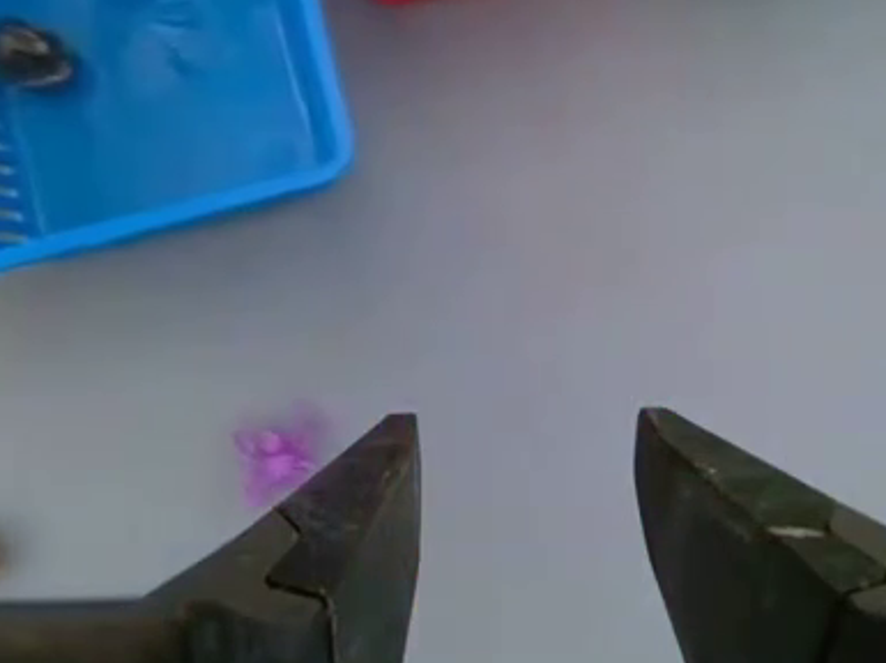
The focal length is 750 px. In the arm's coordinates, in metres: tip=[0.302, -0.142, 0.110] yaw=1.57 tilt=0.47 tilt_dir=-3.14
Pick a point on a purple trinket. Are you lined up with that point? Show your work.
Purple trinket: at (277, 454)
Going straight down, the gripper lands at: (487, 437)
Error right in the image ≈ -0.061 m
Error up in the image ≈ -0.005 m
Image right, in the arm's axes = (cos(yaw), sin(yaw)) = (cos(1.57), sin(1.57)) = (0.001, 1.000)
Image up, in the arm's axes = (-sin(yaw), cos(yaw)) = (-1.000, 0.001)
Move = error right × image right + error up × image up = -0.061 × (0.001, 1.000) + (-0.005) × (-1.000, 0.001) = (0.005, -0.061) m
Goal = tip + move = (0.302, -0.142) + (0.005, -0.061) = (0.307, -0.203) m
Length of the move = √(0.005² + (-0.061)²) = 0.061 m
Lined up (within 0.02 m)? 0.061 ≥ 0.02, so no
